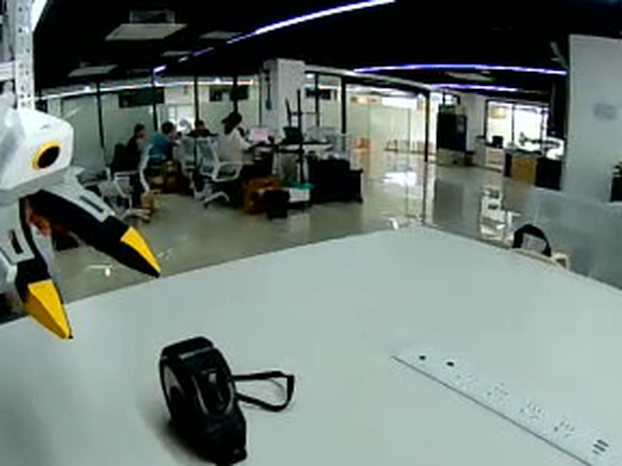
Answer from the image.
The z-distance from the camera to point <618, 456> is 32.9 cm.
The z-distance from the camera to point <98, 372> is 47.1 cm.
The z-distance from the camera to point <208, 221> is 468.9 cm.
